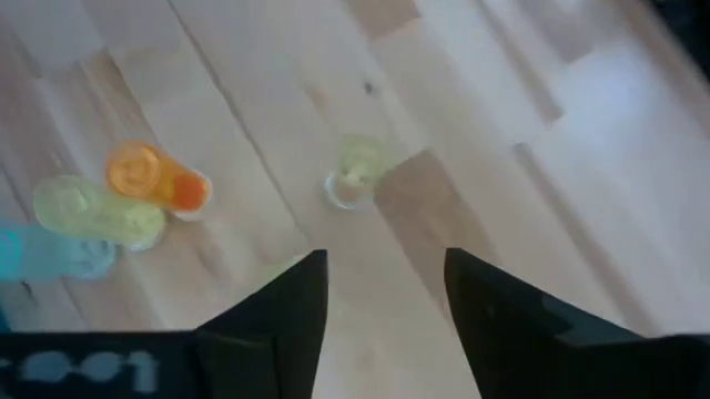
Give the depth of the orange bottle relative to the camera. In inches, please. No need to be exact.
Answer: ~5in
Test: the orange bottle width greater than 0.3in?
Answer: yes
